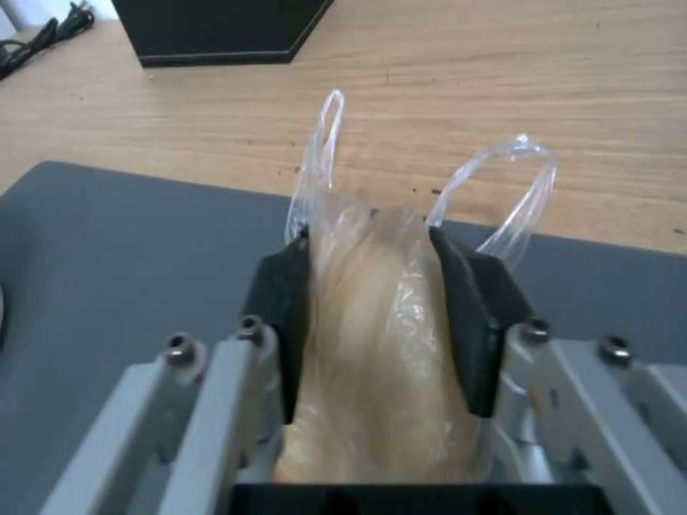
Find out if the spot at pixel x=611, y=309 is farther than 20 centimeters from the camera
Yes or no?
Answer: no
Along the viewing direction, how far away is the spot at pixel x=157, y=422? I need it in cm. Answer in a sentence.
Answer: From where the picture was taken, the spot at pixel x=157, y=422 is about 6.8 centimeters away.
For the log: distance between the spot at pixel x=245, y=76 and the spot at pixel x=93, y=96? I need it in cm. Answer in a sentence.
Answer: A straight line from the spot at pixel x=245, y=76 to the spot at pixel x=93, y=96 would be 18.0 centimeters long.
